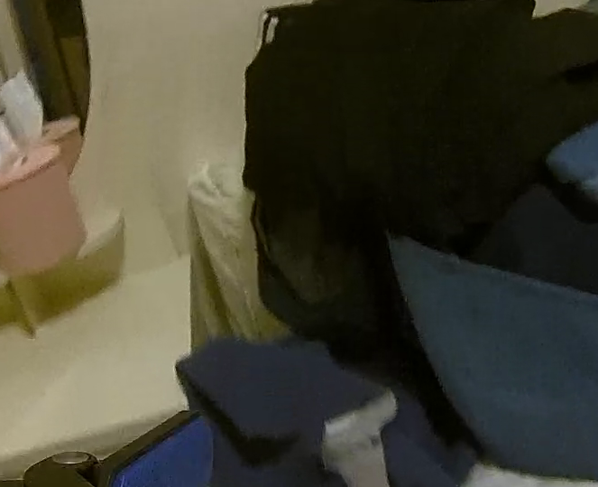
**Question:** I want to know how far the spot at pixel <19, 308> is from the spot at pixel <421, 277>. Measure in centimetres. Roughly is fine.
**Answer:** ~61 cm.

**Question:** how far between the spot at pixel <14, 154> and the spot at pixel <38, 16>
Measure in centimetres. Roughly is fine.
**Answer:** ~18 cm.

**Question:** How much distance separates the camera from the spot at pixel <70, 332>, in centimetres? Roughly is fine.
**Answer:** ~86 cm.

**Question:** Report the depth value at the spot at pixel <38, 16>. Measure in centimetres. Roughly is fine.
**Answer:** ~80 cm.

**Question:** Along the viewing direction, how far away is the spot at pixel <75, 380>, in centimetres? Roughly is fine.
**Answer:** ~76 cm.

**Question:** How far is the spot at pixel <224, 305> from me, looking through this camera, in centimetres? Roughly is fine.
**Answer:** ~96 cm.

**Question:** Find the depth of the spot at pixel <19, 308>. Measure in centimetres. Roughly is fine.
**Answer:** ~90 cm.

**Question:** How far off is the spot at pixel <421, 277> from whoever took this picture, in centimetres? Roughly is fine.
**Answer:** ~54 cm.

